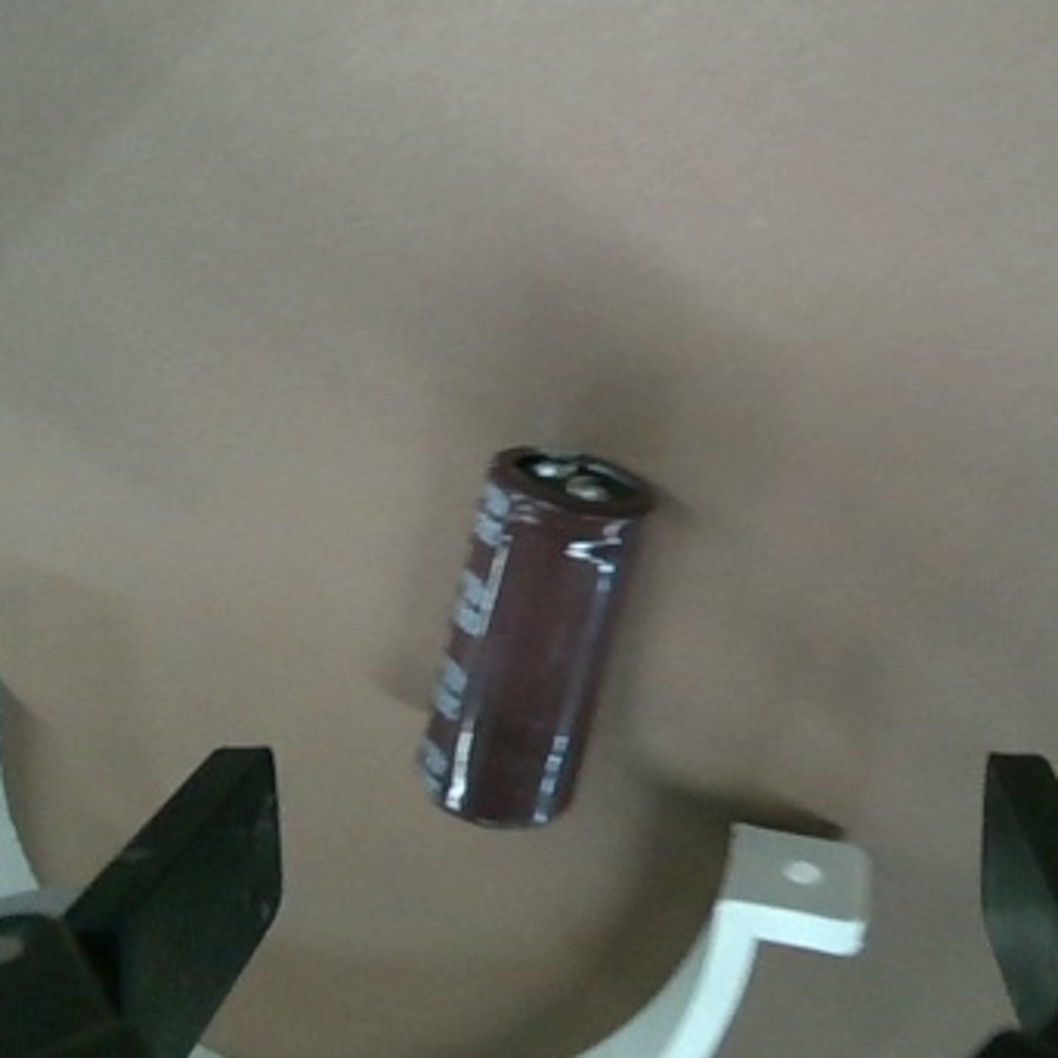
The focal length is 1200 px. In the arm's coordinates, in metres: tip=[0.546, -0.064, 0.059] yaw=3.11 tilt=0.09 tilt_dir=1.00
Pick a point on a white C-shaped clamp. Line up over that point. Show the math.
White C-shaped clamp: at (778, 911)
Where the gripper would land: (667, 635)
Error right in the image ~ 0.020 m
Error up in the image ~ -0.041 m
Image right, in the arm's axes = (cos(yaw), sin(yaw)) = (cos(3.11), sin(3.11)) = (-1.000, 0.032)
Image up, in the arm's axes = (-sin(yaw), cos(yaw)) = (-0.032, -1.000)
Move = error right * image right + error up * image up = 0.020 * (-1.000, 0.032) + (-0.041) * (-0.032, -1.000) = (-0.019, 0.042) m
Goal = tip + move = (0.546, -0.064) + (-0.019, 0.042) = (0.527, -0.022) m
Distance to move = sqrt((-0.019)**2 + 0.042**2) = 0.046 m
Already lined up (within 0.02 m)? 0.046 >= 0.02, so no
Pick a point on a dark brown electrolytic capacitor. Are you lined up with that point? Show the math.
Dark brown electrolytic capacitor: at (533, 632)
Where the gripper would land: (667, 635)
Error right in the image ~ -0.020 m
Error up in the image ~ 0.011 m
Image right, in the arm's axes = (cos(yaw), sin(yaw)) = (cos(3.11), sin(3.11)) = (-1.000, 0.032)
Image up, in the arm's axes = (-sin(yaw), cos(yaw)) = (-0.032, -1.000)
Move = error right * image right + error up * image up = -0.020 * (-1.000, 0.032) + 0.011 * (-0.032, -1.000) = (0.020, -0.012) m
Goal = tip + move = (0.546, -0.064) + (0.020, -0.012) = (0.566, -0.076) m
Distance to move = sqrt(0.020**2 + (-0.012)**2) = 0.023 m
Lined up (within 0.02 m)? 0.023 >= 0.02, so no
